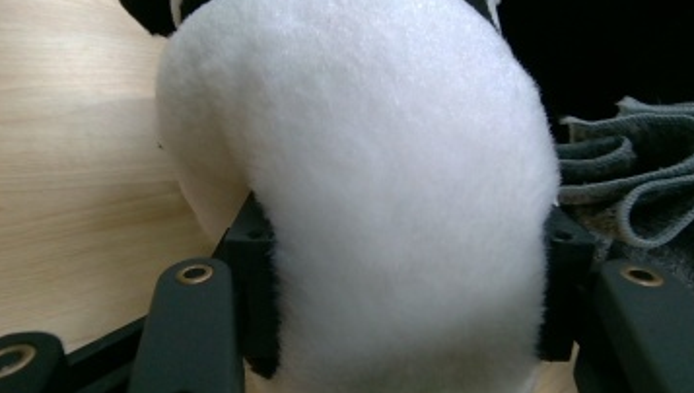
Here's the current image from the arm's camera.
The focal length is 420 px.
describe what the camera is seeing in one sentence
A black gripper is holding a fuzzy white plush object over a light wood surface, with folded grey fabric off to the right.

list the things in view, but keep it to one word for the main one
Plush

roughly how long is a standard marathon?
About 42.2 km

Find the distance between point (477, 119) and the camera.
7.6 centimetres.

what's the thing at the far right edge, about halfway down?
It's a piece of folded grey fabric.

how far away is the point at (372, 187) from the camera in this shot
7.4 centimetres.

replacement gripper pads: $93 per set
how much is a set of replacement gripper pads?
A set of replacement gripper pads costs $93.

